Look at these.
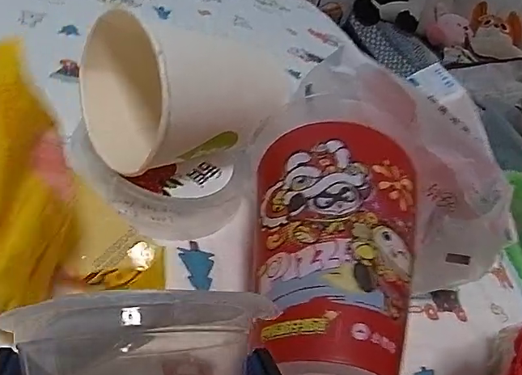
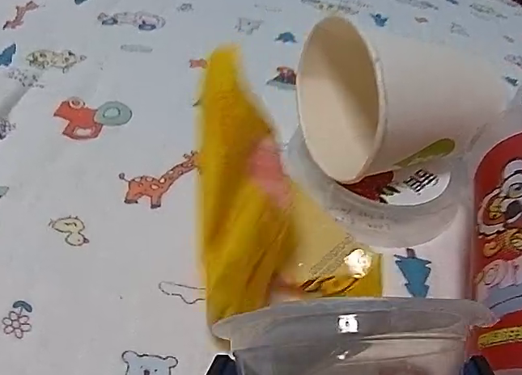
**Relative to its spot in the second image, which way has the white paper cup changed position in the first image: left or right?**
left

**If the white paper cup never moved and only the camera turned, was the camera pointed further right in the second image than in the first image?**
no

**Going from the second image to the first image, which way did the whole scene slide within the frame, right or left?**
left

